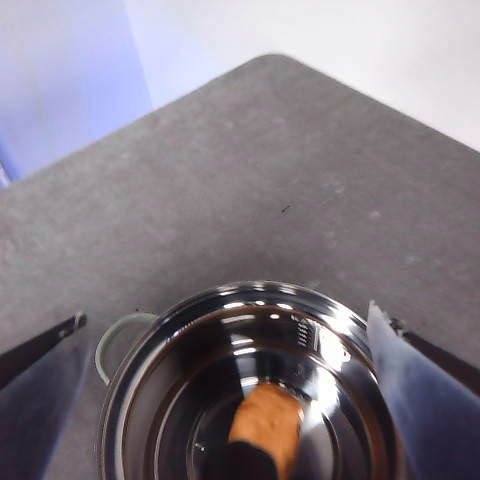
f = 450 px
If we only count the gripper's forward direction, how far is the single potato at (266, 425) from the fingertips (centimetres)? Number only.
16.2
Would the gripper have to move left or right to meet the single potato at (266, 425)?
right
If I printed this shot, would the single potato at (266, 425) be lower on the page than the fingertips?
yes
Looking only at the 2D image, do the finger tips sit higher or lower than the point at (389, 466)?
higher
